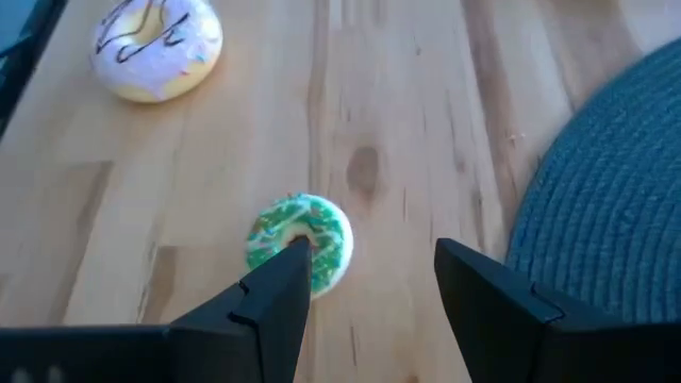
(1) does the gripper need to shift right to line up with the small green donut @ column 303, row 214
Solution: No.
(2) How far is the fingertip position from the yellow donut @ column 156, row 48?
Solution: About 0.190 m.
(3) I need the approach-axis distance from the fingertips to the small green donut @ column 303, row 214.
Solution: About 0.051 m.
